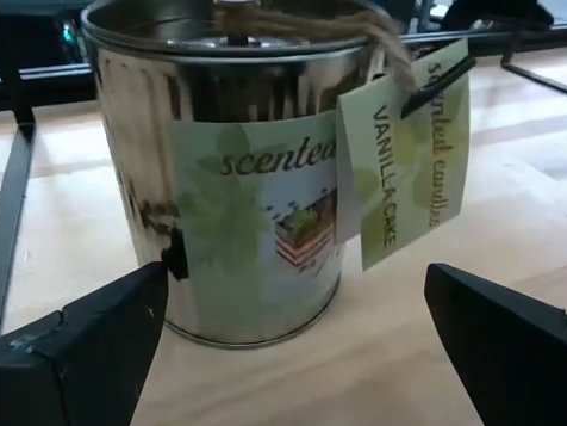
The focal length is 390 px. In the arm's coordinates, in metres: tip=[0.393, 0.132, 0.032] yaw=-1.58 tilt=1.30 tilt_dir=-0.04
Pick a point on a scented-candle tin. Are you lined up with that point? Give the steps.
Scented-candle tin: pixel (224, 179)
Spot straight below the gripper: (280, 359)
Gap right in the image ~ -0.022 m
Gap up in the image ~ 0.003 m
Image right, in the arm's axes = (cos(yaw), sin(yaw)) = (cos(-1.58), sin(-1.58)) = (-0.009, -1.000)
Image up, in the arm's axes = (-sin(yaw), cos(yaw)) = (1.000, -0.009)
Move = gap right * image right + gap up * image up = -0.022 * (-0.009, -1.000) + 0.003 * (1.000, -0.009) = (0.003, 0.022) m
New position = tip + move = (0.393, 0.132) + (0.003, 0.022) = (0.396, 0.154) m
Length of the move = sqrt(0.003**2 + 0.022**2) = 0.022 m
Lined up (within 0.02 m)? 0.022 >= 0.02, so no
